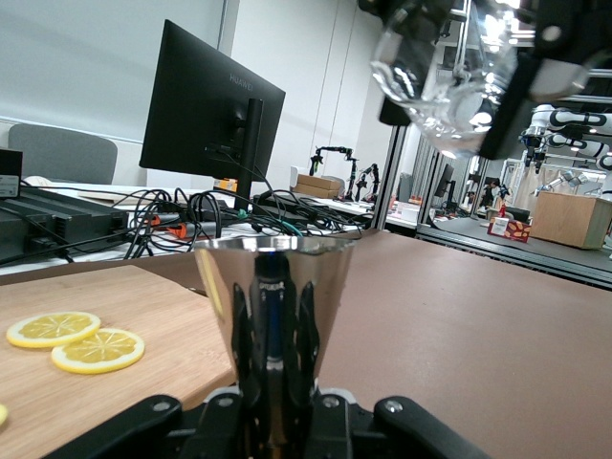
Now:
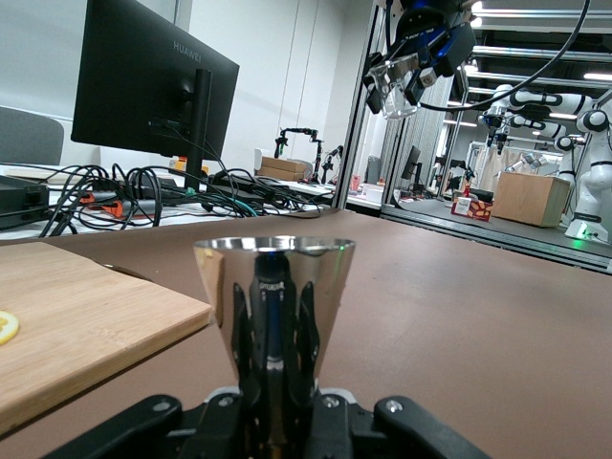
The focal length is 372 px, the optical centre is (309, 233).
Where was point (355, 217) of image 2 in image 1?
[393, 238]
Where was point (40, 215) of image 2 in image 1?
[122, 238]
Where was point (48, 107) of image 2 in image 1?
[103, 128]
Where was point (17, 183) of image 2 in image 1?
[102, 208]
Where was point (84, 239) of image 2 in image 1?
[161, 261]
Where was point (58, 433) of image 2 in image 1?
hidden
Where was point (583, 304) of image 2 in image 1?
out of view
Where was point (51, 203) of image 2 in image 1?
[129, 226]
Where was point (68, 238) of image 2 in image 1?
[148, 260]
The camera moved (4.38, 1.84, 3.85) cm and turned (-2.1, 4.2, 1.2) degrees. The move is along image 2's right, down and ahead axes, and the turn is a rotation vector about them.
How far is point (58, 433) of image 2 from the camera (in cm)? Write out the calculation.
Match in image 1: hidden, so can't triangulate
Estimated depth ≈ 19.0 cm
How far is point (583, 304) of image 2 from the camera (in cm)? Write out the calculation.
Match in image 1: out of view, so can't triangulate
Estimated depth ≈ 66.0 cm
